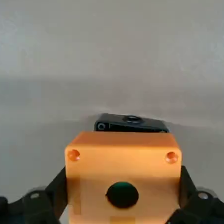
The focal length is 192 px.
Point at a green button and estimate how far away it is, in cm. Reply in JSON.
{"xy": [121, 195], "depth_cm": 13.1}
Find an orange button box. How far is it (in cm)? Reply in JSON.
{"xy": [123, 167], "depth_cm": 12.5}
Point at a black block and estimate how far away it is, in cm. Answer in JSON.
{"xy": [131, 123], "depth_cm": 18.4}
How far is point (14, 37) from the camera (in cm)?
19.2
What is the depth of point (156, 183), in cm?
12.8
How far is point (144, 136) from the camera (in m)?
0.147
